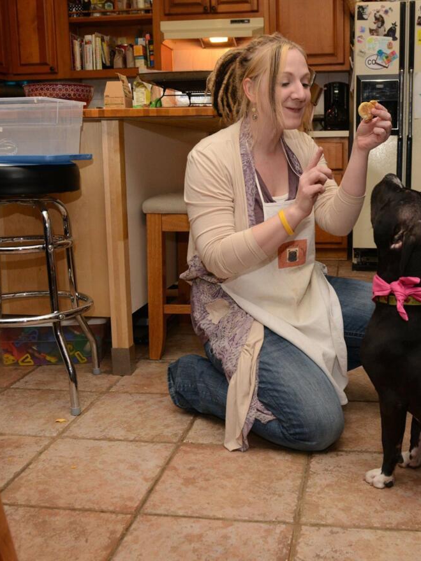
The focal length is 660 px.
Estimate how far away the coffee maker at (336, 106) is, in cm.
468.0
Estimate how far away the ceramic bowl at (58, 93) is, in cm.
243.9
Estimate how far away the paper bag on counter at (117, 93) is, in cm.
237.5
